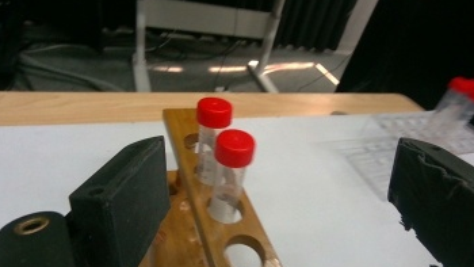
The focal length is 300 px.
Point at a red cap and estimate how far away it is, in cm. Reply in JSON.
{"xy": [234, 140], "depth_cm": 15.1}
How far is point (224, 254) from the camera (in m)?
0.15
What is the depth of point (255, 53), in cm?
221.9
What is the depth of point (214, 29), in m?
1.68
